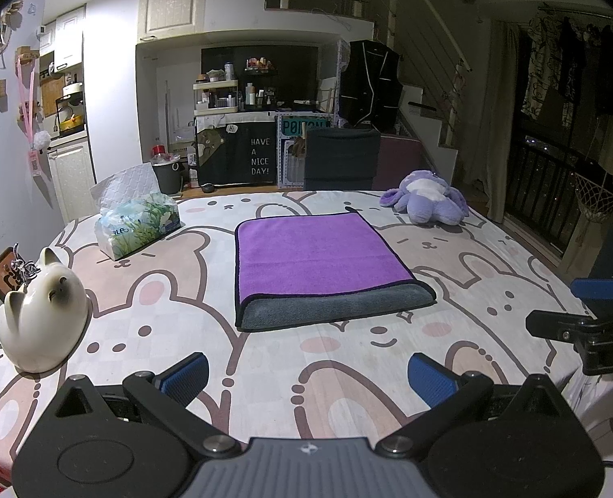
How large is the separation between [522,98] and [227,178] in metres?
2.986

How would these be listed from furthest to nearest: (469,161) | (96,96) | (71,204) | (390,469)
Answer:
(469,161) → (71,204) → (96,96) → (390,469)

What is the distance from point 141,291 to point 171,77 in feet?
7.817

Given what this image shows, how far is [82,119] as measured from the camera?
1703 millimetres

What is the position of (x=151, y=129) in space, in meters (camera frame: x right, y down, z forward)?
(-1.228, -0.996, 2.073)

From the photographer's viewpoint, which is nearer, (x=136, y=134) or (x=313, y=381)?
(x=313, y=381)

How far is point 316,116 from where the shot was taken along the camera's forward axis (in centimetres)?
212.8

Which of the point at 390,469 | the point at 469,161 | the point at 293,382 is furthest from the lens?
the point at 469,161

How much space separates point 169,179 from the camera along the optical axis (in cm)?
214.7

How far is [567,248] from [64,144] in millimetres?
4252

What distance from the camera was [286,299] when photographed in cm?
41.2

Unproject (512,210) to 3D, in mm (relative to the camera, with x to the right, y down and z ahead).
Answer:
(2206, -481, 2705)

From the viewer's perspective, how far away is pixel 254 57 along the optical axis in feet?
6.901

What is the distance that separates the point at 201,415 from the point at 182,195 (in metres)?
2.190

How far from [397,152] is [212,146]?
1366mm

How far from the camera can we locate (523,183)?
2.515 meters

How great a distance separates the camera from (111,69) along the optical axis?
5.012ft

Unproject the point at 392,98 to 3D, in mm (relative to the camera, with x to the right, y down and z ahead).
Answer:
(643, -1160, 2030)

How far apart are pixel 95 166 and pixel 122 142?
300mm

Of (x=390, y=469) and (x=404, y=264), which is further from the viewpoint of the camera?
(x=404, y=264)

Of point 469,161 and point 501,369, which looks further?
point 469,161

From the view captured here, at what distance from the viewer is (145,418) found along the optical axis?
7.0 cm

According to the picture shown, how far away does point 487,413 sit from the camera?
0.078 metres
